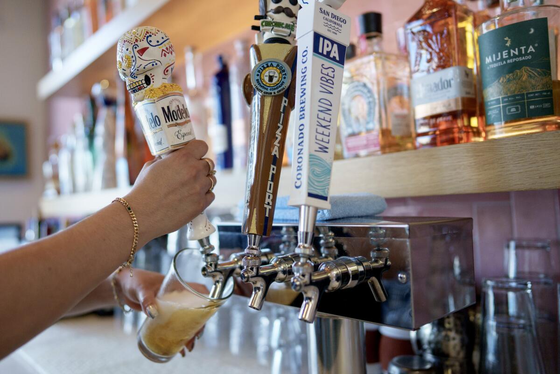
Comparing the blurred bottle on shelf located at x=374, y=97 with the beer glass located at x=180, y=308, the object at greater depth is the blurred bottle on shelf.
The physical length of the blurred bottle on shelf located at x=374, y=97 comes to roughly 0.225 m.
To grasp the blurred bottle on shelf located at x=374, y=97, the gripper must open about 0.107 m.
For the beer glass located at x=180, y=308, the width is 0.078 m.
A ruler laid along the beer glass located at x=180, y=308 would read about 0.159 m.
